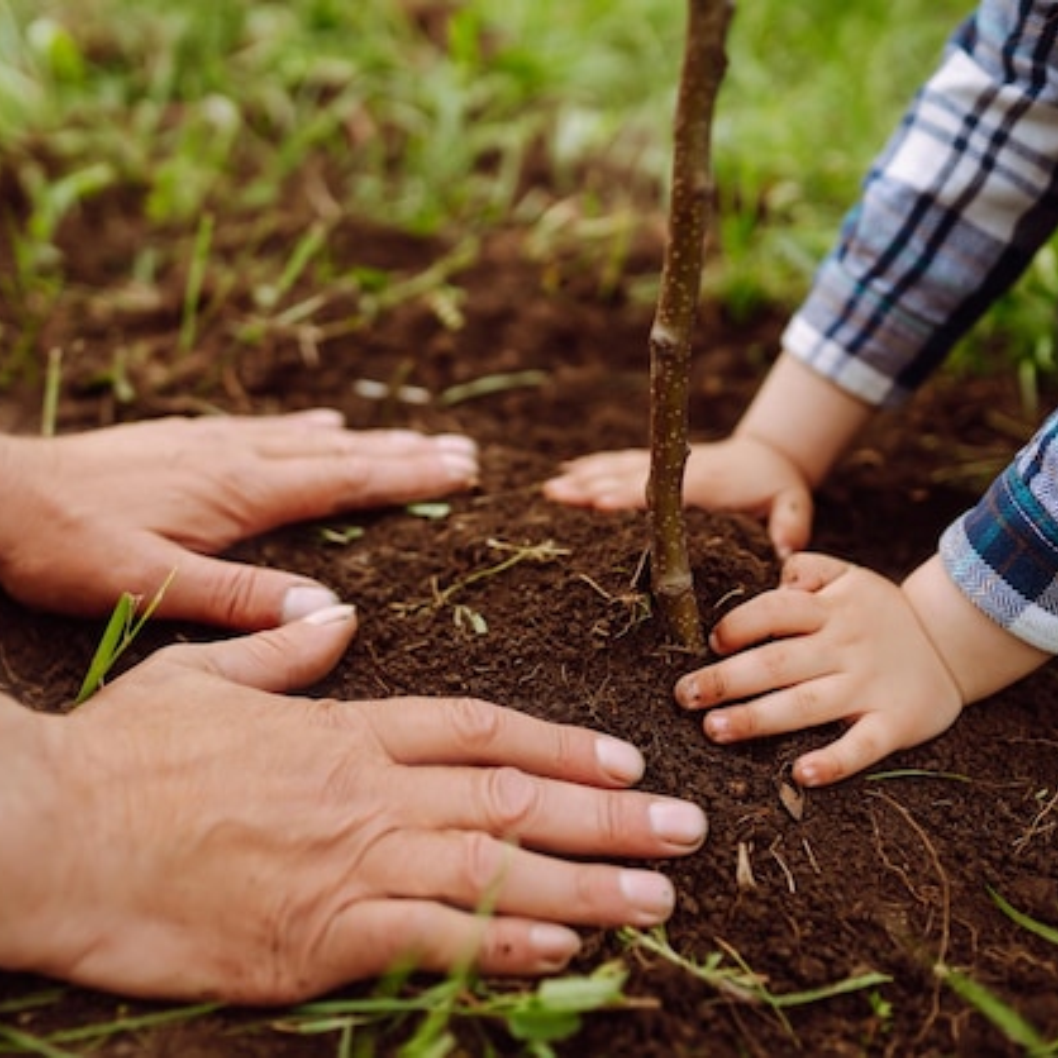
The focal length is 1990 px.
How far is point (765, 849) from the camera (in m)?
0.56
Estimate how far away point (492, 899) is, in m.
0.52
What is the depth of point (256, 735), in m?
0.54
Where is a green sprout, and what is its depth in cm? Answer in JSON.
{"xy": [117, 639], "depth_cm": 58.3}
